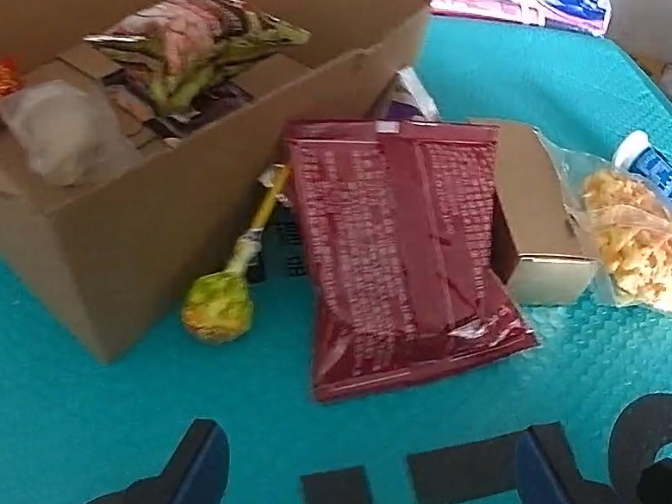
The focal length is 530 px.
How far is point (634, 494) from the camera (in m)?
0.192
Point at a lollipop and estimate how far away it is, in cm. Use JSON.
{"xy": [219, 304], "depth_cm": 19.3}
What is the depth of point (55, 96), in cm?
21.7
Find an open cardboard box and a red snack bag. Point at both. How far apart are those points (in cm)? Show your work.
Open cardboard box: at (109, 227), depth ~ 15.0 cm
Red snack bag: at (403, 262), depth ~ 20.8 cm
Gap in the image plane ~ 9.5 cm
Depth gap = 20.8 - 15.0 = 5.8 cm
Straight-line distance = sqrt(gap in the image plane**2 + depth gap**2) = sqrt(9.5**2 + 5.8**2) = 11.1 cm
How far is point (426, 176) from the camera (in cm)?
21.4
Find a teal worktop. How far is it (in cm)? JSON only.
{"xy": [7, 400], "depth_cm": 17.5}
